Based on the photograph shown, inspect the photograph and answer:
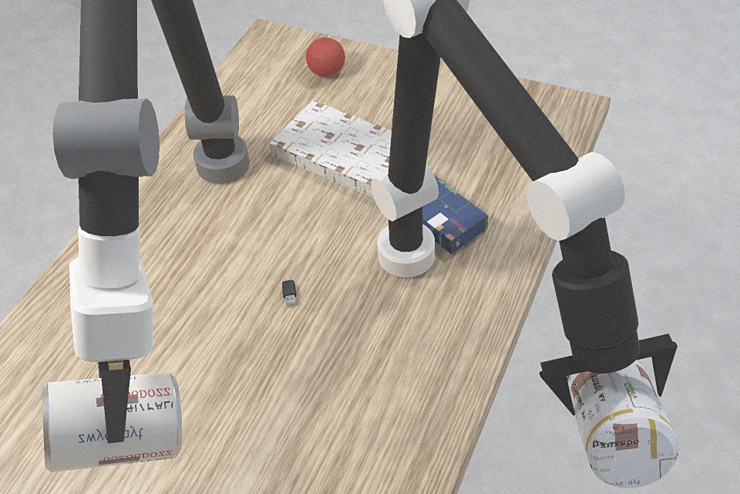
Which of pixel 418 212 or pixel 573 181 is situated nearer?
pixel 573 181

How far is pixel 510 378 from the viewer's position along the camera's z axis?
7.033ft

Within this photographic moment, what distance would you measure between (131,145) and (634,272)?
6.155 feet

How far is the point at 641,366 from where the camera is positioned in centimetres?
90.6

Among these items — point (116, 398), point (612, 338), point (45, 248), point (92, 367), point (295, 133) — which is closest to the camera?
point (116, 398)

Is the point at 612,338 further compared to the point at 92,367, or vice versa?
the point at 92,367

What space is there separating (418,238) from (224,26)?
2181mm

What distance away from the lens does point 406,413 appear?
3.409ft

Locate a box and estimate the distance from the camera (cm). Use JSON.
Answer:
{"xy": [334, 146], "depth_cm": 130.2}

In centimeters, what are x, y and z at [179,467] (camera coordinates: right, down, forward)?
(-20.9, 24.1, 100.8)

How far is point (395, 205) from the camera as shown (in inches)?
41.95

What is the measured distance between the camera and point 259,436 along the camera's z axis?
102.8 cm

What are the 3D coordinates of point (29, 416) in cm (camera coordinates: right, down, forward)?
(-39.2, 19.5, 106.0)

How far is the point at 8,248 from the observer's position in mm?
2490

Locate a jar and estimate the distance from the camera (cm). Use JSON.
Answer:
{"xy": [623, 426], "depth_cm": 81.3}

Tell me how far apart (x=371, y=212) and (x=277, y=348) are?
0.810 ft

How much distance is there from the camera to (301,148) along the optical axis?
1302 millimetres

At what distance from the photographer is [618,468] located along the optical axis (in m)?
0.831

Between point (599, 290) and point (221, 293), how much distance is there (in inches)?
21.26
